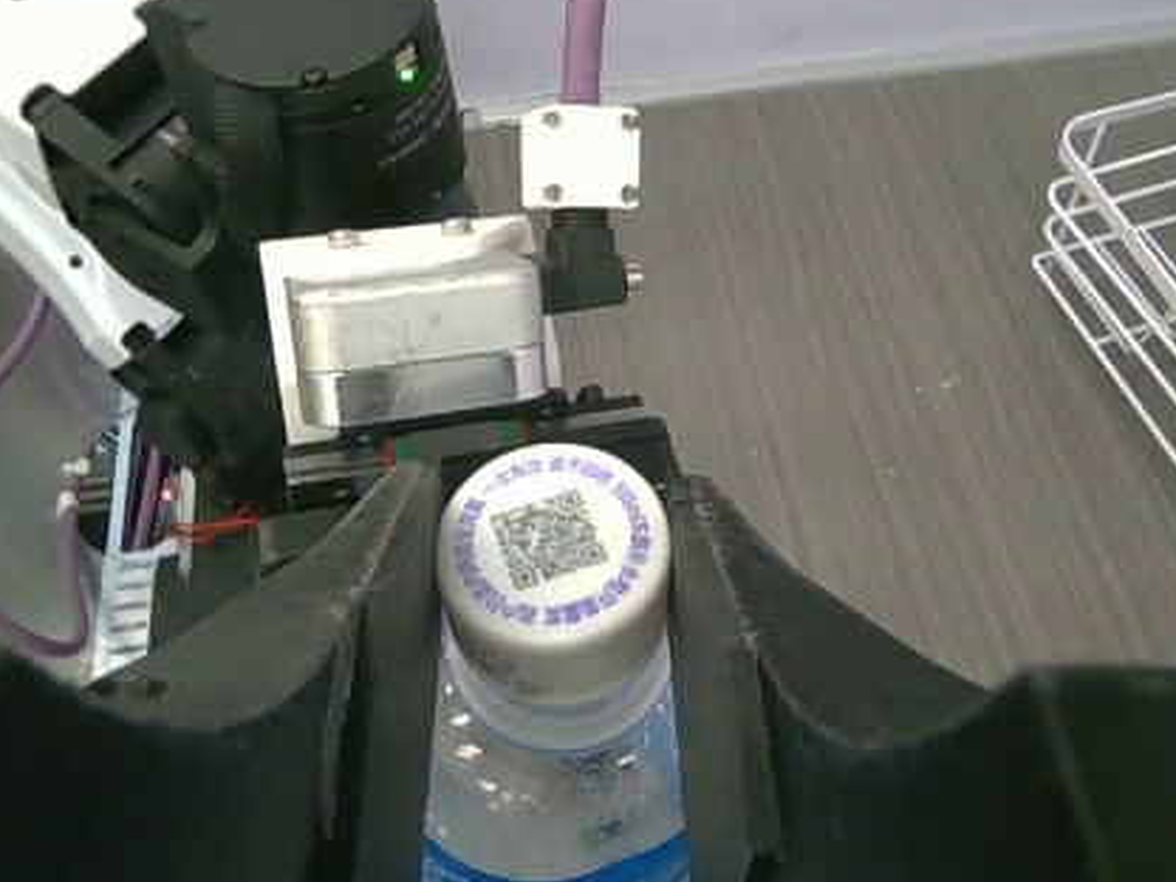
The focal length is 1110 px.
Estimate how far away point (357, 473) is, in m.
0.226
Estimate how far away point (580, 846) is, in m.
0.160
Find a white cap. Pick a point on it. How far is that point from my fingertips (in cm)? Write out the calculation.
Where the fingertips would meet: at (559, 497), depth ≈ 14.9 cm
White cap: at (555, 541), depth ≈ 13.1 cm
Ahead = object depth − fingertip depth = 13.1 − 14.9 = -1.8 cm
Right of the fingertips ≈ 0.0 cm
Down from the fingertips ≈ 0.3 cm
Distance = √(ahead² + right² + down²) = √((-1.8)² + 0.0² + 0.3²) = 1.8 cm
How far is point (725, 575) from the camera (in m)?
0.105
